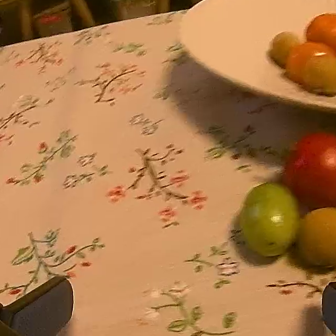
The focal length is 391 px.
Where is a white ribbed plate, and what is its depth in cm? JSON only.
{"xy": [230, 40], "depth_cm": 27.1}
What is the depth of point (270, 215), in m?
0.168
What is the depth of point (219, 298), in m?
0.165
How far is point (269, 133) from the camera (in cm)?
23.5
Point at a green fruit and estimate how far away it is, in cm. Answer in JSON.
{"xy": [268, 219], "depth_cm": 16.7}
